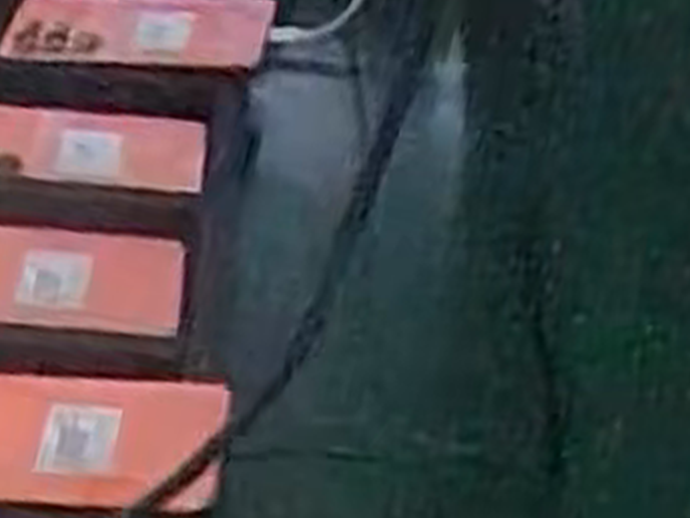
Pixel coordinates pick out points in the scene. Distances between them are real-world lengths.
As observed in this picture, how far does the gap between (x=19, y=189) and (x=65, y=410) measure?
179 mm

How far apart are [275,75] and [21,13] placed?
0.173m

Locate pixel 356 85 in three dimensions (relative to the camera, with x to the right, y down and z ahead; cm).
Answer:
(0.7, -11.1, 100.8)

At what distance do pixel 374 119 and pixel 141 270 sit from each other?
0.234 meters

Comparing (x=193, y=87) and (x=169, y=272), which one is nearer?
(x=169, y=272)

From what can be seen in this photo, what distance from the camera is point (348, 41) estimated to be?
0.975 m

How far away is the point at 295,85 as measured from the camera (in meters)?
1.009

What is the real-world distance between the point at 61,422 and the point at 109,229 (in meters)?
0.156

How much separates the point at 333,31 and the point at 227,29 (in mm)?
65

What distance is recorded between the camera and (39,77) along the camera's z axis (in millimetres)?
956

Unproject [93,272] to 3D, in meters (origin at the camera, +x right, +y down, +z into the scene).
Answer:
(-0.134, 0.007, 0.837)

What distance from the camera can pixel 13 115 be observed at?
93.0 cm

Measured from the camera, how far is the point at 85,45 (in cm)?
96.7

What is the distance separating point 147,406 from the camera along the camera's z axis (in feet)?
2.434

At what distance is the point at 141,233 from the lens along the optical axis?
876 millimetres

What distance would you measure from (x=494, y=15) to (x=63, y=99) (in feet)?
0.875

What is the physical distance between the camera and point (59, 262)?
2.705 feet

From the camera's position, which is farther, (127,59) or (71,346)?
(127,59)

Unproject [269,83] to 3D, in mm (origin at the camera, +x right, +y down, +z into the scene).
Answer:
(-48, -112, 1003)

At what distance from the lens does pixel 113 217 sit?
0.875 meters
